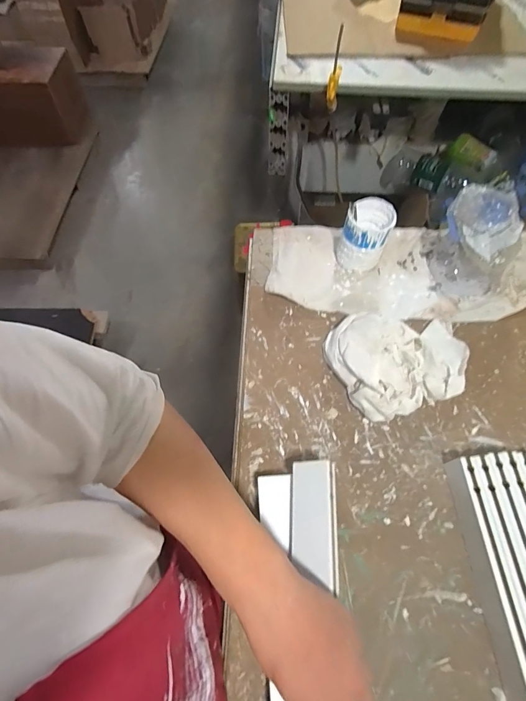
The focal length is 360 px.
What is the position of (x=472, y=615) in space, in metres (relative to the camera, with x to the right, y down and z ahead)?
(0.206, 0.261, 0.352)

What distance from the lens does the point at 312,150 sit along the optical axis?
4.432ft

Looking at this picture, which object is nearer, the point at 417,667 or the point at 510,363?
the point at 417,667

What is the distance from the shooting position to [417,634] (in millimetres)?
345

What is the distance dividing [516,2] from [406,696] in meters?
1.63

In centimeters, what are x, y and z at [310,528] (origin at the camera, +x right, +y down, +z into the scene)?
(4.5, 16.8, 33.7)

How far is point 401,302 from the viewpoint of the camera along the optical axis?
519mm

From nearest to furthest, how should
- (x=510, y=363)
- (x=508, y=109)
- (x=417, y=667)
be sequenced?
1. (x=417, y=667)
2. (x=510, y=363)
3. (x=508, y=109)

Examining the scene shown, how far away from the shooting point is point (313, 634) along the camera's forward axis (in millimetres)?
250

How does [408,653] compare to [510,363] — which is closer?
[408,653]

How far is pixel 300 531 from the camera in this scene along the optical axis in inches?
13.40

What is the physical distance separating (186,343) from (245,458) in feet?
4.08

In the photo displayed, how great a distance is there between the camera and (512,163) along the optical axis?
1143 millimetres

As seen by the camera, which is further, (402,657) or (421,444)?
(421,444)

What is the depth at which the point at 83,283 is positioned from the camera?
1.75m

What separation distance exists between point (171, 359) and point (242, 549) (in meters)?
1.38

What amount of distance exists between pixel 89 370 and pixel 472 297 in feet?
1.72

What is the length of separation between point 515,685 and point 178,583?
0.34 metres

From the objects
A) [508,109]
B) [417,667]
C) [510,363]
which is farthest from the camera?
[508,109]

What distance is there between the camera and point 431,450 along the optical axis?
16.76 inches

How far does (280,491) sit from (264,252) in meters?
0.37

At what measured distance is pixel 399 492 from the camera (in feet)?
1.32

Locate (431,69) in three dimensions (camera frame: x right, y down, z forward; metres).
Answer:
(0.410, -0.685, 0.871)
